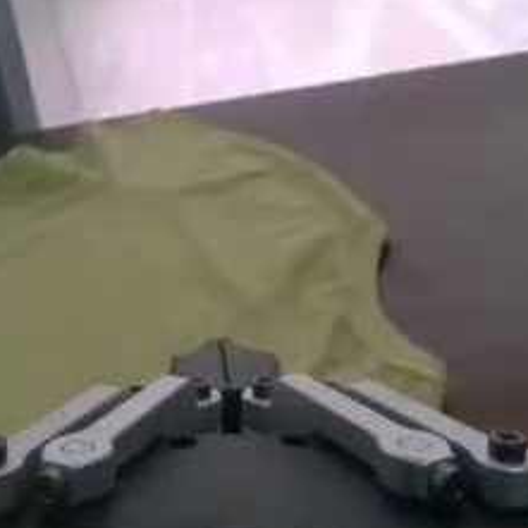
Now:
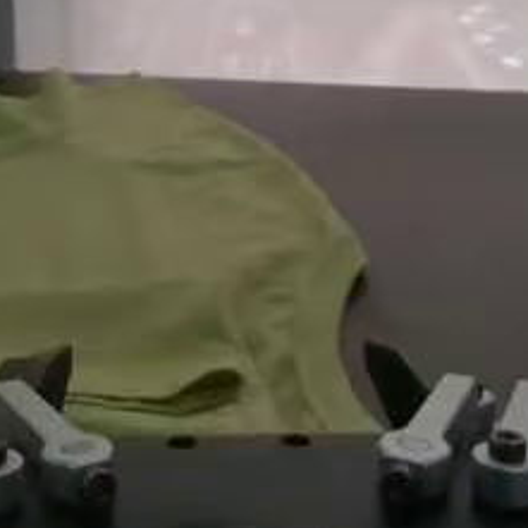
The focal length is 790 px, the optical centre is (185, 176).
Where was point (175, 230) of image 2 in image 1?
[226, 239]
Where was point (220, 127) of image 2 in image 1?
[239, 143]
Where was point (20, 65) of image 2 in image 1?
[44, 121]
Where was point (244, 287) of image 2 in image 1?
[294, 274]
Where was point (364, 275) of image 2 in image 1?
[388, 245]
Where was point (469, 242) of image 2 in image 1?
[466, 199]
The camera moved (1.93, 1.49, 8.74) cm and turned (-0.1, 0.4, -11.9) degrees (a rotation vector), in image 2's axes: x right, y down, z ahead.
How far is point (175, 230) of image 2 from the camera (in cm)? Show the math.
Same point in image 1: (226, 239)
Lens distortion: small
Corrected for the turn = (226, 239) rotated by (0.1, -0.4, 11.9) degrees = (207, 244)
Shift in x = 207 - 175 = 32 px
Pixels from centre = 207 - 185 = 22 px
Depth = (focal length × move right - pixels from centre × move ahead) / shift = (790 × 1.93 - 22 × 8.74) / 32 = (1524.7 - 192.28) / 32 = 1332.42 / 32 = 41.6 cm
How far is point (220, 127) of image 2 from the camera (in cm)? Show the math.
Same point in image 1: (239, 143)
Lens distortion: small
Corrected for the turn = (239, 143) rotated by (0.1, -0.4, 11.9) degrees = (239, 153)
Shift in y = 153 - 127 = 26 px
Pixels from centre = 153 - 176 = -23 px
Depth = (focal length × move down - pixels from centre × move ahead) / shift = (790 × 1.49 - (-23) × 8.74) / 26 = (1177.1 - (-201.02)) / 26 = 1378.12 / 26 = 53.0 cm
